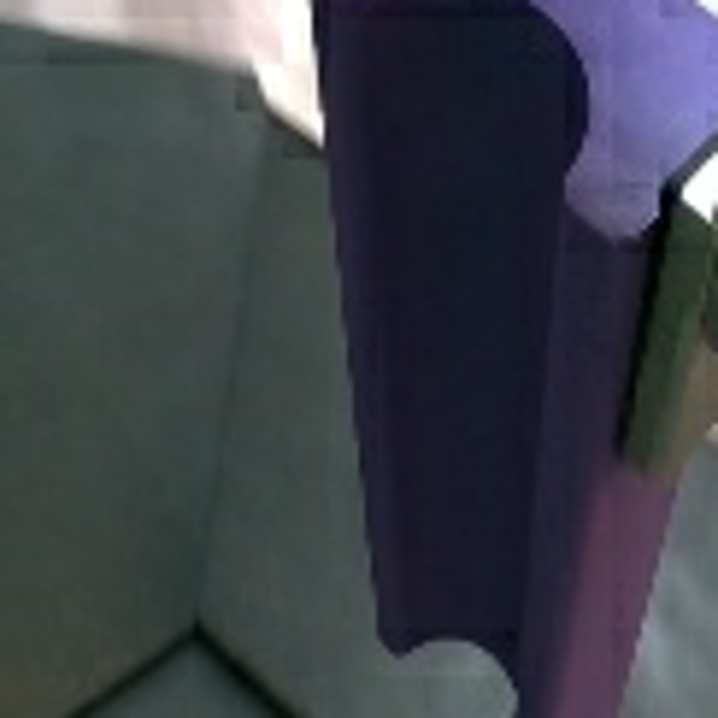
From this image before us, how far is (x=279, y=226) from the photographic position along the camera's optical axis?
507mm

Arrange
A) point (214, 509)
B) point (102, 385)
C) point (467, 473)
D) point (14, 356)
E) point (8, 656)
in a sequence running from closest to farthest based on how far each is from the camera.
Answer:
1. point (467, 473)
2. point (8, 656)
3. point (14, 356)
4. point (102, 385)
5. point (214, 509)

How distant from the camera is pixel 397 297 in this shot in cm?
16.8

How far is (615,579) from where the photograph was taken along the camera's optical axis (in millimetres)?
162

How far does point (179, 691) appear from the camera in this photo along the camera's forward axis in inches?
15.79

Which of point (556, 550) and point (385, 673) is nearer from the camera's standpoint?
point (556, 550)

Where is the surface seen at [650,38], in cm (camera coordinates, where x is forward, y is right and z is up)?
(12.7, 4.1, 3.3)

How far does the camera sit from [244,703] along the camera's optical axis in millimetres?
412

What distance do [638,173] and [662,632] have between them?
12.98 inches

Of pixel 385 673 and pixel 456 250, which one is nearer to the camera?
pixel 456 250

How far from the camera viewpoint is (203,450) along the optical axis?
44.7 centimetres

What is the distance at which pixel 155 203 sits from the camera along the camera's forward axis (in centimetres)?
44.6

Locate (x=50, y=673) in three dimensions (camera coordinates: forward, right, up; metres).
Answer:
(0.353, -0.115, -0.089)

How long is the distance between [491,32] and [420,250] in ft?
0.11

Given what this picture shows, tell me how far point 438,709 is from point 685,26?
0.31m

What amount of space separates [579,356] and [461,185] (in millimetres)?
42

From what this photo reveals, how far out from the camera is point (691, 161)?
0.370 feet

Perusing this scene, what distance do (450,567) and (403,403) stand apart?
0.05 meters

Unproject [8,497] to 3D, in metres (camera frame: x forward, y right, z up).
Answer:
(0.351, -0.128, -0.039)

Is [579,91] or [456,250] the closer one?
[579,91]

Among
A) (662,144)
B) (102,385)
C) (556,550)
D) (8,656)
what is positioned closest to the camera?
(662,144)

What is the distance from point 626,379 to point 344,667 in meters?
0.31

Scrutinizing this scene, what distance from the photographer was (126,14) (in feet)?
2.23
